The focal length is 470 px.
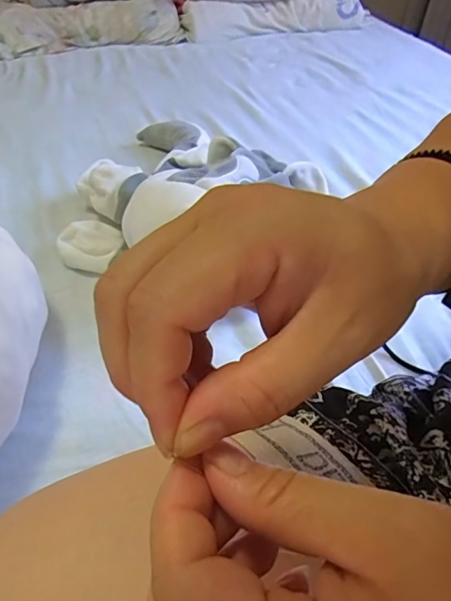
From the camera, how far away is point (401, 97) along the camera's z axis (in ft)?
3.438

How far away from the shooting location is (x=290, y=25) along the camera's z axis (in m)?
1.475

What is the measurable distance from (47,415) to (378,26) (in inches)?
61.52

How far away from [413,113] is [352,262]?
0.995 metres

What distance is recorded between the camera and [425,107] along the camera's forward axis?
1.000 metres

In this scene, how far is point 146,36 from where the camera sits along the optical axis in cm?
137.8

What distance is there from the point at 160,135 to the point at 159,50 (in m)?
0.703

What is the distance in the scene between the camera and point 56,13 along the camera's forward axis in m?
1.330

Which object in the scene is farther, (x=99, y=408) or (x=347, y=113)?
(x=347, y=113)

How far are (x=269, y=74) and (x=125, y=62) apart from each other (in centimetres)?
38.7

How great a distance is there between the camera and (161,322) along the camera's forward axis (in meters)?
0.119

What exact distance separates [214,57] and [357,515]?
54.28 inches

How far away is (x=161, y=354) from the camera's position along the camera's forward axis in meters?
0.120

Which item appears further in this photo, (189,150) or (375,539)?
(189,150)

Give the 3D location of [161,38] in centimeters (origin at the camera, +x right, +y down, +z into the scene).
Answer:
(-19.2, -76.8, 137.2)

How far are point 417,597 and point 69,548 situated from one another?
0.171 metres

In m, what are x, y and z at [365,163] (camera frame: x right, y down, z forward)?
(0.233, -0.230, 0.800)

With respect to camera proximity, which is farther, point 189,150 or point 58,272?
point 189,150

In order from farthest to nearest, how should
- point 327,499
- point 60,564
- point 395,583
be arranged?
point 60,564
point 327,499
point 395,583

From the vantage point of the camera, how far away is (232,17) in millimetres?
1412

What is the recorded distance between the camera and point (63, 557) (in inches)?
8.16

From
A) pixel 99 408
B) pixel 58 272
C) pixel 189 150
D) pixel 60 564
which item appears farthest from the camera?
pixel 189 150

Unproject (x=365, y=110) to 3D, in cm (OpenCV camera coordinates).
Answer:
(29.2, -39.9, 100.4)
